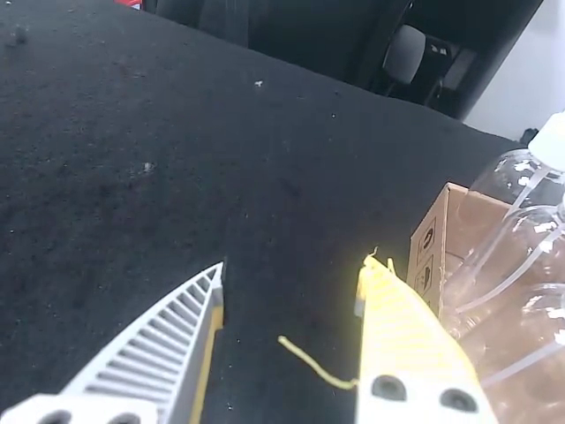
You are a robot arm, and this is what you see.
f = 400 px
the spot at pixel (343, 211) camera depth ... 14.1 in.
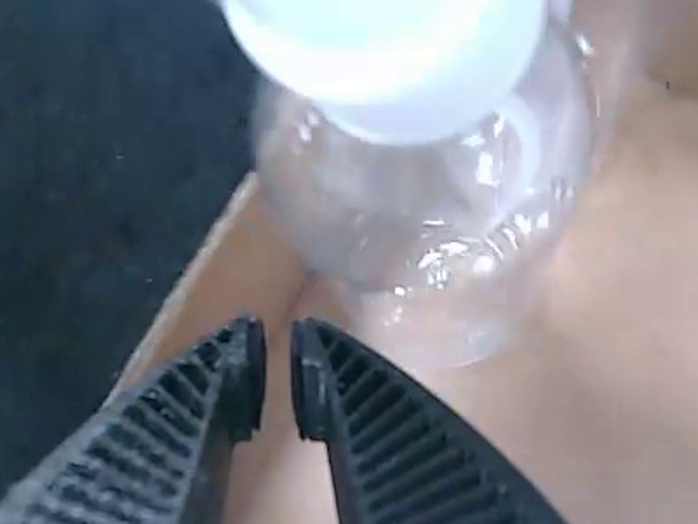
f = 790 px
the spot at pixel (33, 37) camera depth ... 8.1 in.
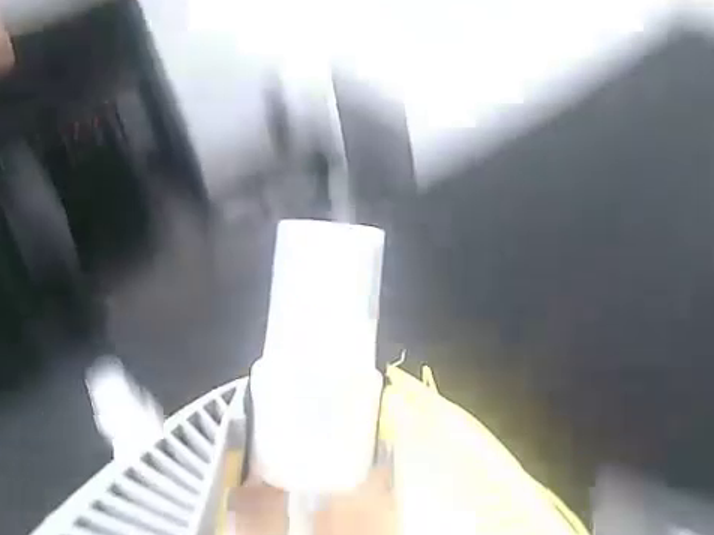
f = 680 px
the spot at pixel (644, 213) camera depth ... 22.9 in.
